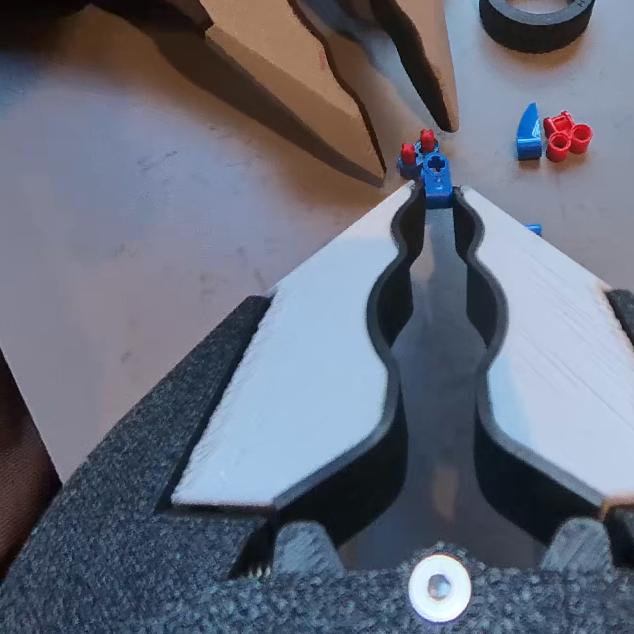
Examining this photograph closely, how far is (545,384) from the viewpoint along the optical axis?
7.5 centimetres

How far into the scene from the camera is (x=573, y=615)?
0.050 m

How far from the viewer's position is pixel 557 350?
7.9 cm

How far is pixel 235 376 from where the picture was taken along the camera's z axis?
86mm

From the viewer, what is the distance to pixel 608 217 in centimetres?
15.7

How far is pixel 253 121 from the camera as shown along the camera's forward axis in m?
0.198

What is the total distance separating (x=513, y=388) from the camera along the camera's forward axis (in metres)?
0.075

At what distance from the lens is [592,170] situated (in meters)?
0.161

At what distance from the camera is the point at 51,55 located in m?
0.226
